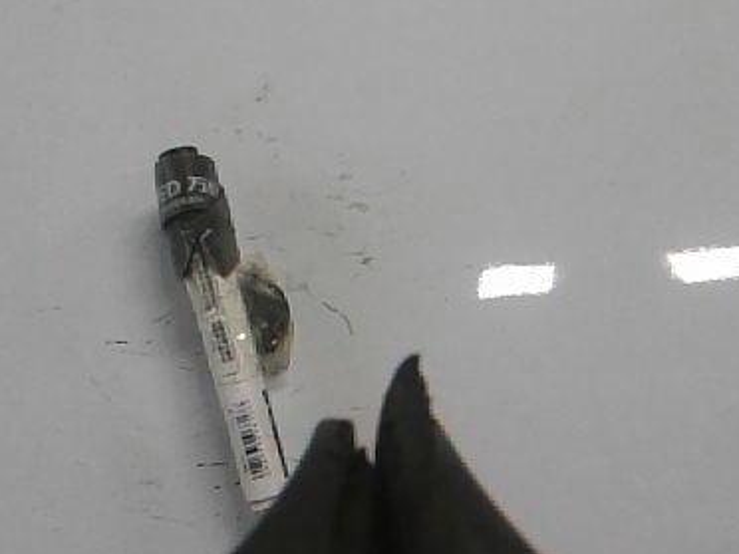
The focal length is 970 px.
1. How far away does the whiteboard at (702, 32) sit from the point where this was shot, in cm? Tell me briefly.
33.3 cm or so.
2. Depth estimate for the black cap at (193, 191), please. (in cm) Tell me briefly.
30.0 cm from the camera.
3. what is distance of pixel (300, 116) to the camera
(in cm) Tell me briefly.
33.5 cm or so.
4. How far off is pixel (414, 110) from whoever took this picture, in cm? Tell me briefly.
I'd estimate 33.5 cm.
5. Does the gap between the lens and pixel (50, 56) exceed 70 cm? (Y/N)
N.
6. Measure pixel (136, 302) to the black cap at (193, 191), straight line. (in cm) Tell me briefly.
I'd say 5.0 cm.
